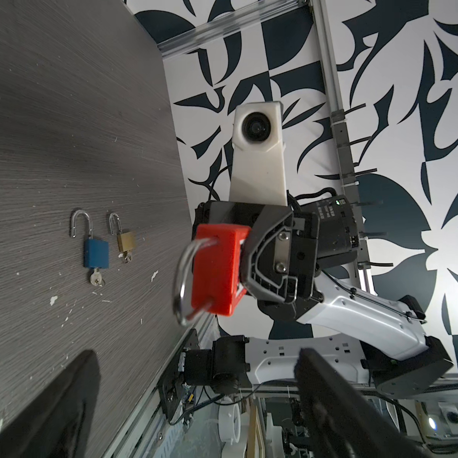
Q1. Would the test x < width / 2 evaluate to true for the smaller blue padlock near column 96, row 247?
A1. Yes

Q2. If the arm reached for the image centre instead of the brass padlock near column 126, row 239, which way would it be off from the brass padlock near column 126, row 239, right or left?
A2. Right

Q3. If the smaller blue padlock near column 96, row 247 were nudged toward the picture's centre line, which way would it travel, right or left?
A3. Right

